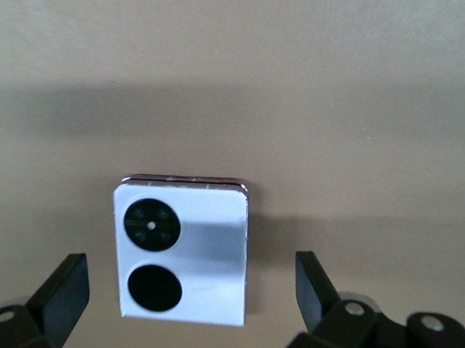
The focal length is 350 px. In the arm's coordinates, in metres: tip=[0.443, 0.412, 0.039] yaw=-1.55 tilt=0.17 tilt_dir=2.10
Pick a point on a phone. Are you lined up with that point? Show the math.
Phone: at (183, 261)
Spot straight below the gripper: (199, 238)
Offset right in the picture ~ -0.008 m
Offset up in the picture ~ -0.014 m
Picture right, in the arm's axes = (cos(yaw), sin(yaw)) = (cos(-1.55), sin(-1.55)) = (0.021, -1.000)
Picture up, in the arm's axes = (-sin(yaw), cos(yaw)) = (1.000, 0.021)
Move = offset right * picture right + offset up * picture up = -0.008 * (0.021, -1.000) + (-0.014) * (1.000, 0.021) = (-0.014, 0.008) m
Goal = tip + move = (0.443, 0.412) + (-0.014, 0.008) = (0.429, 0.420) m
Length of the move = sqrt((-0.014)**2 + 0.008**2) = 0.016 m
Lined up (within 0.02 m)? 0.016 < 0.02, so yes
